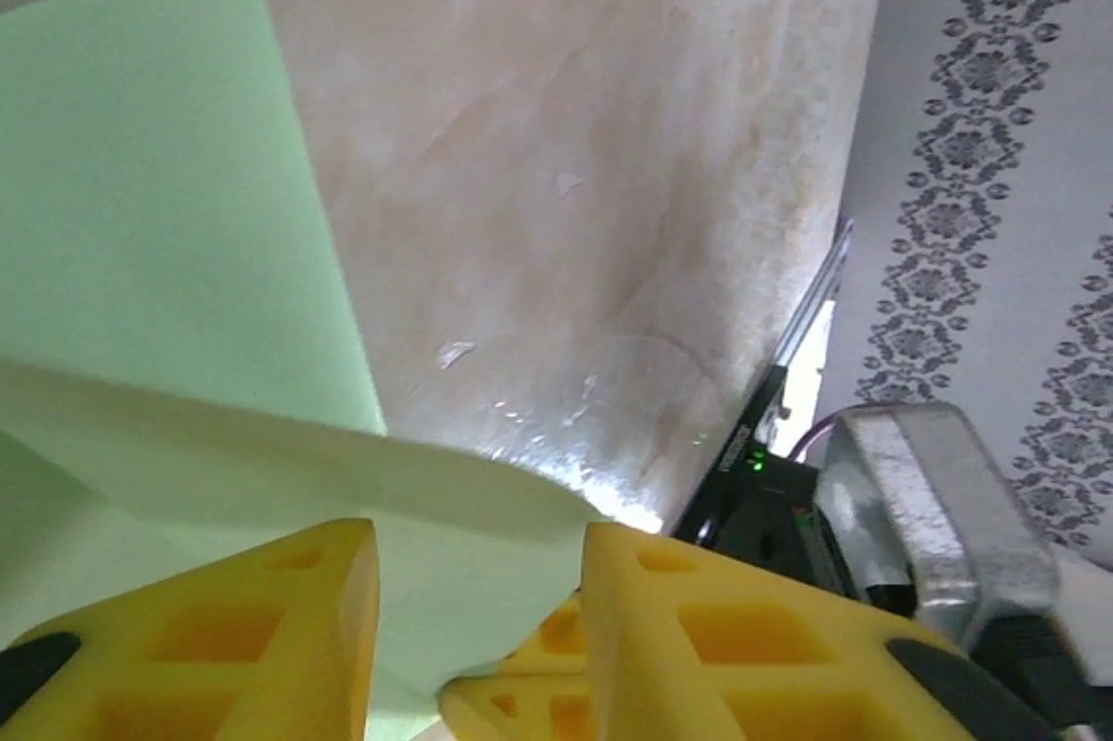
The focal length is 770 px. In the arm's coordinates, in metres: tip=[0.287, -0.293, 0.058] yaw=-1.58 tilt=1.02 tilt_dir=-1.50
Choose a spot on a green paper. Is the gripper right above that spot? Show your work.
Green paper: pixel (89, 192)
Going straight down, the gripper lands at: (240, 450)
Gap right in the image ~ -0.016 m
Gap up in the image ~ 0.044 m
Image right, in the arm's axes = (cos(yaw), sin(yaw)) = (cos(-1.58), sin(-1.58)) = (-0.009, -1.000)
Image up, in the arm's axes = (-sin(yaw), cos(yaw)) = (1.000, -0.009)
Move = gap right * image right + gap up * image up = -0.016 * (-0.009, -1.000) + 0.044 * (1.000, -0.009) = (0.044, 0.016) m
Target = tip + move = (0.287, -0.293) + (0.044, 0.016) = (0.331, -0.277) m
Length of the move = sqrt(0.044**2 + 0.016**2) = 0.047 m
Lined up (within 0.02 m)? 0.047 >= 0.02, so no
